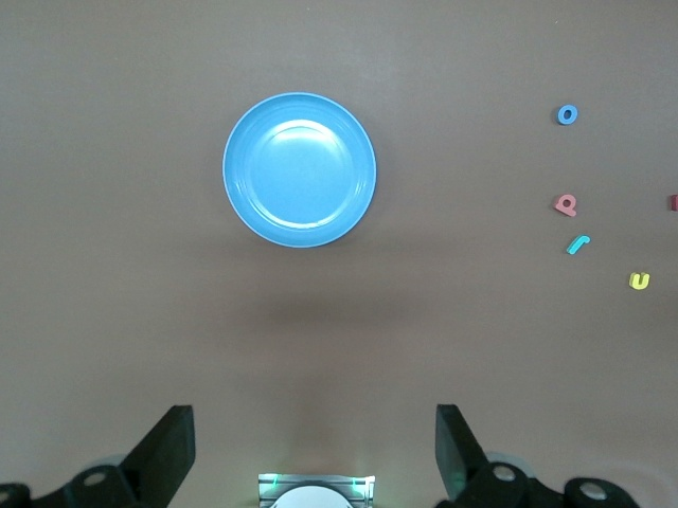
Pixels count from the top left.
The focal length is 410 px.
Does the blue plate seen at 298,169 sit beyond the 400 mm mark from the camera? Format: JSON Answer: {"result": true}
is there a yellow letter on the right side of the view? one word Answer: Yes
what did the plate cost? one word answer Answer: Unknown
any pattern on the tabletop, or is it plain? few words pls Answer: Plain, no obvious pattern
